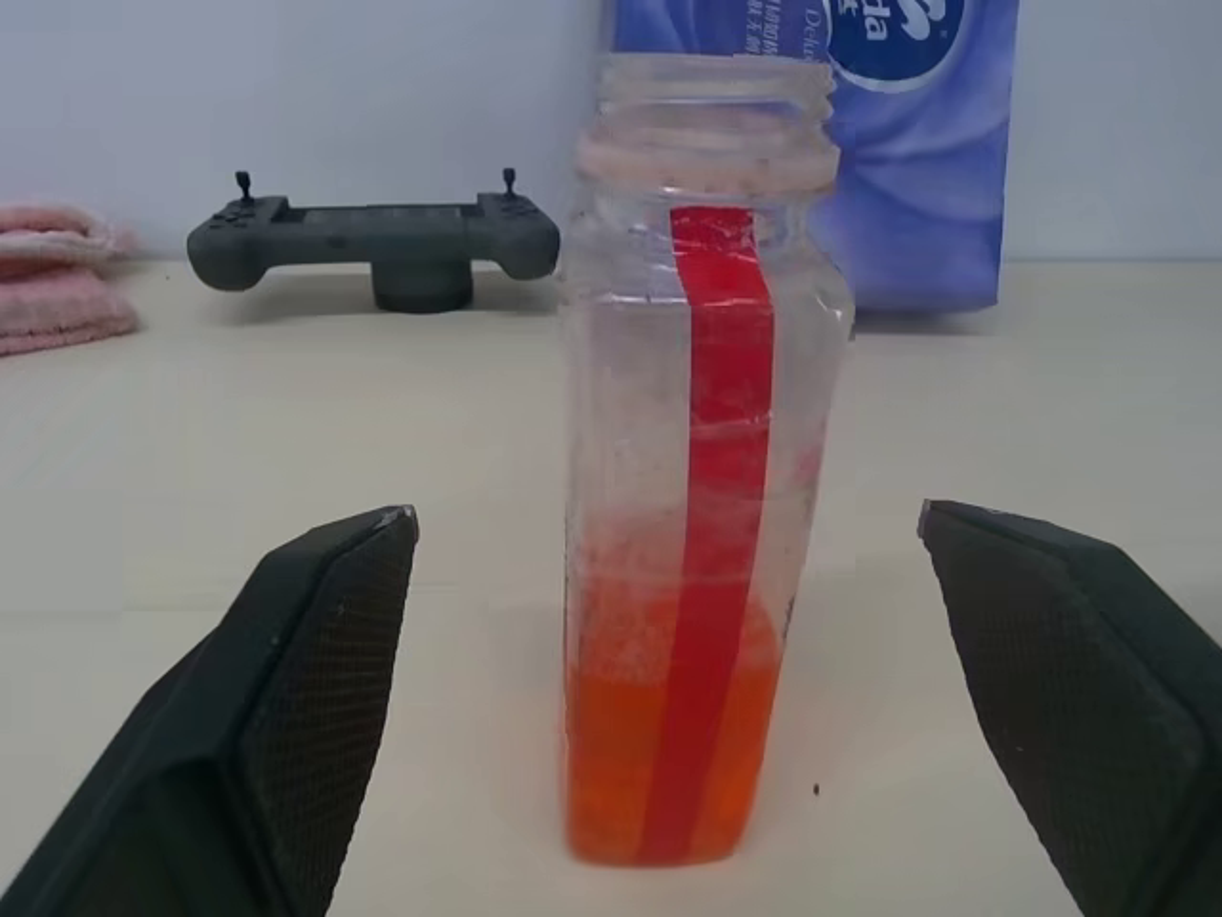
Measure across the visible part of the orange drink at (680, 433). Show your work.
Actual span ~ 4.4 cm
Opposite edges: (568, 434), (826, 433)
Span in pixels = sqrt((826 - 568)**2 + (434 - 433)**2) = 258 px
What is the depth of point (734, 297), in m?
0.113
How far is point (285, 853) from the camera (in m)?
0.063
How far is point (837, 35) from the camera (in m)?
0.450
